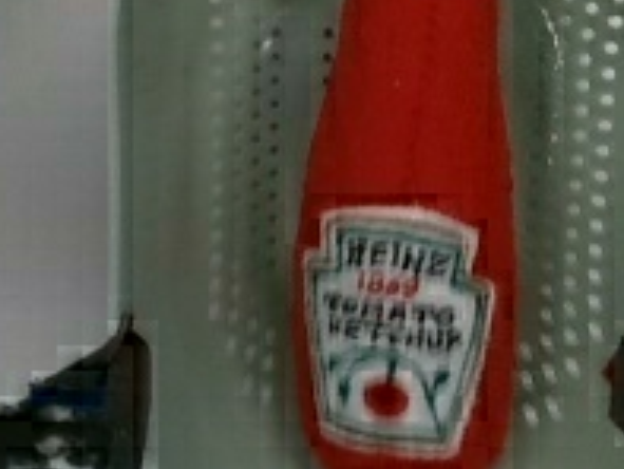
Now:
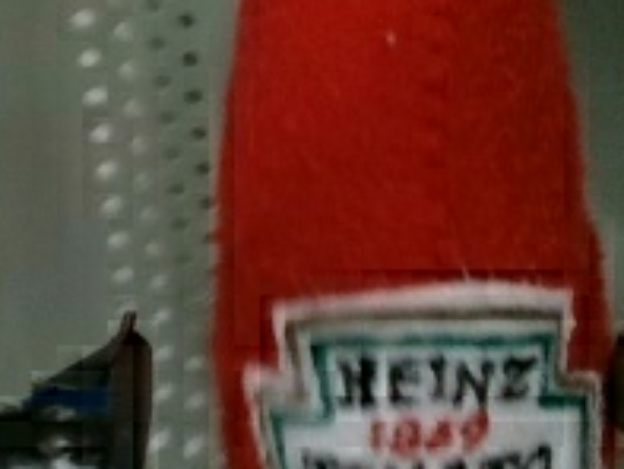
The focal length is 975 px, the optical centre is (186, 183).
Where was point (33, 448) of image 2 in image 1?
on the gripper
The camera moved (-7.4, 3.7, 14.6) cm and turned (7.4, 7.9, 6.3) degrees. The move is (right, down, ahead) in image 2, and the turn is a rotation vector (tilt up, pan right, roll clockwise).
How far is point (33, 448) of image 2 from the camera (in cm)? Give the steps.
Match in image 1: it moves with the camera, so can't triangulate
Depth: about 11.2 cm
